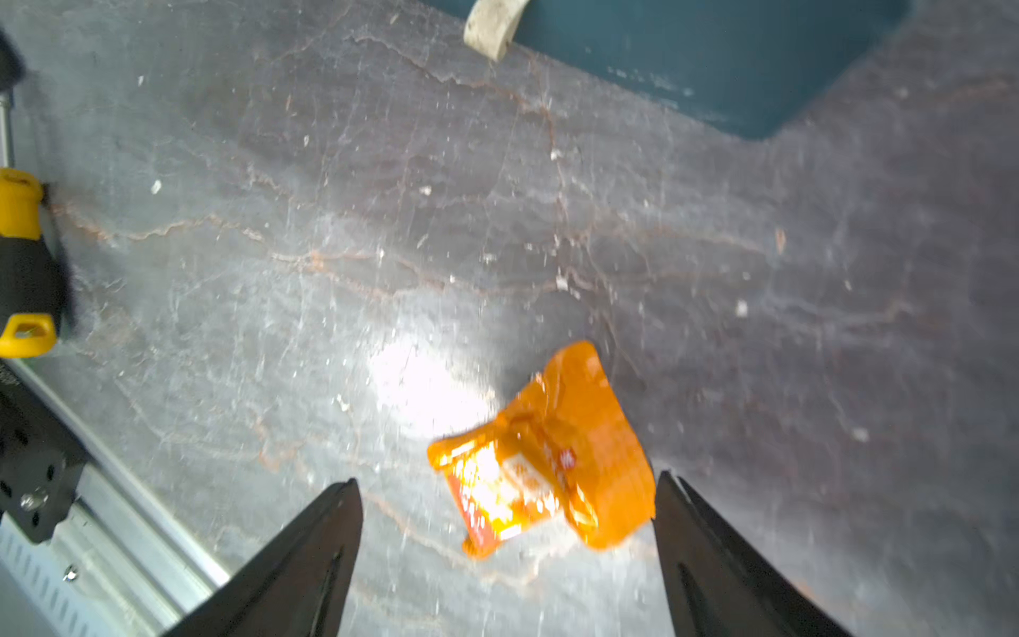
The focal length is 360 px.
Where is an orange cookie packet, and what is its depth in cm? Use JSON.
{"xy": [557, 456], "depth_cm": 13.3}
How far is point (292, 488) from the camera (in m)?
0.18
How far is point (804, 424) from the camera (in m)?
0.12
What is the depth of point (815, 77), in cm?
12.1
